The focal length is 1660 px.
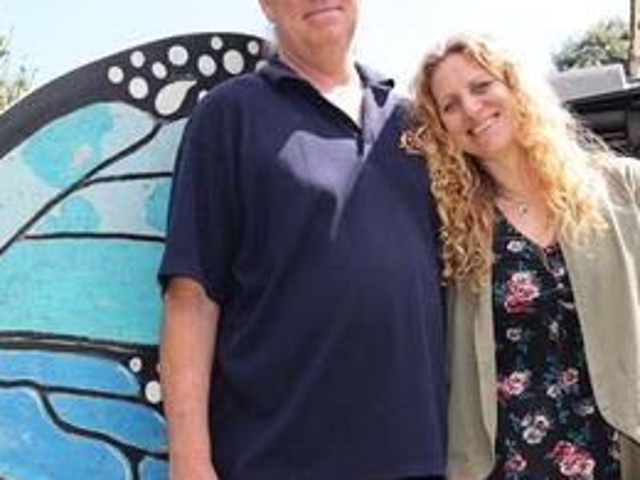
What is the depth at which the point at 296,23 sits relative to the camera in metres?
3.49

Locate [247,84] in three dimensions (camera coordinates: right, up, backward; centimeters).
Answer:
(-15, 32, -347)

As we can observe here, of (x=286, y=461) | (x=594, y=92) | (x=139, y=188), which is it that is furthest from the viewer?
(x=594, y=92)

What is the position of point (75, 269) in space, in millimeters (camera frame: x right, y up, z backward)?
(-567, -68, -3843)

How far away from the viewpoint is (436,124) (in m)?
3.52

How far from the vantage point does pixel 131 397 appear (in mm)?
3818

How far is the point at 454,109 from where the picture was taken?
3478mm

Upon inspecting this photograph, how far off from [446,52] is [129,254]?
90 cm

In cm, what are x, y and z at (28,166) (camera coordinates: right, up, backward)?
(-67, 17, -383)

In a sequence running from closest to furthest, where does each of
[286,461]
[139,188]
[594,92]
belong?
1. [286,461]
2. [139,188]
3. [594,92]

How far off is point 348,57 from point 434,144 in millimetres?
270

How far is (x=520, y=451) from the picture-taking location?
11.2ft

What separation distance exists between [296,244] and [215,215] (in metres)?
0.18

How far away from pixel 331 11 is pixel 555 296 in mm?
751

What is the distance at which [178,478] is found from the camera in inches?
129

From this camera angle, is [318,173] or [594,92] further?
[594,92]

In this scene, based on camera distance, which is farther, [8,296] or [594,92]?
[594,92]

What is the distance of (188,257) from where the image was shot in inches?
130

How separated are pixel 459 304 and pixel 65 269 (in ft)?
3.17

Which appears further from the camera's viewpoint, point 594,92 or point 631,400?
point 594,92

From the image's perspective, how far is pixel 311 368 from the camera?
3.26 metres

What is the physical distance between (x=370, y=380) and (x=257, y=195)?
1.42 feet

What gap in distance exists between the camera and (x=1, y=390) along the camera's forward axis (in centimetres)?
378
